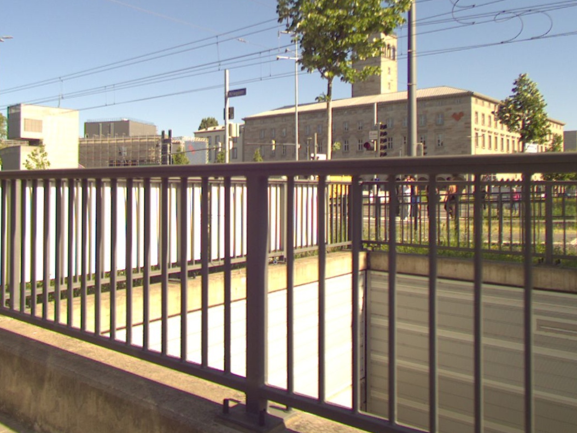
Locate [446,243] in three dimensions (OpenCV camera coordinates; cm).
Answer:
(247, 39, 918)

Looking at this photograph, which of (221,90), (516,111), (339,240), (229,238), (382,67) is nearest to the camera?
(229,238)

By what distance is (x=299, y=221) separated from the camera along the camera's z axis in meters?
7.01

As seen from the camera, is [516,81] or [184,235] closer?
[184,235]

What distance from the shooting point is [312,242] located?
7191 millimetres

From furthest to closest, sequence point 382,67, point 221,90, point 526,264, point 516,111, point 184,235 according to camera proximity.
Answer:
1. point 516,111
2. point 221,90
3. point 382,67
4. point 526,264
5. point 184,235

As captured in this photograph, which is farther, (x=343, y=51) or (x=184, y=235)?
(x=343, y=51)

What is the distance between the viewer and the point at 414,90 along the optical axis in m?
25.3

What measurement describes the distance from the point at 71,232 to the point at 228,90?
5.84 m

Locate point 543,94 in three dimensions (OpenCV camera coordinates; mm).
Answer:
(9802, -4638, 22395)

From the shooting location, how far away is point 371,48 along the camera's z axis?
9.70 m

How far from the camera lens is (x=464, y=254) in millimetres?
7984

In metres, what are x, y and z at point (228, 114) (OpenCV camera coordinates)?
(-1.75, -2.88, 15.66)

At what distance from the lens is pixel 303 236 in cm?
701

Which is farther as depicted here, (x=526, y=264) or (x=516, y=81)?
(x=516, y=81)

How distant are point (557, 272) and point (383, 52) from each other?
15.5 ft

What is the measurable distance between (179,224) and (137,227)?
0.52 m

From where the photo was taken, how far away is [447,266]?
750 cm

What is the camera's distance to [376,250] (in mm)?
8049

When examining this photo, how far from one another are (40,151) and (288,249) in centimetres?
6567

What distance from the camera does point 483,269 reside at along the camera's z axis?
23.9 ft

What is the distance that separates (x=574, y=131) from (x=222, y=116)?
48.0 ft

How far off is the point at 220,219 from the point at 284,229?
1.22m
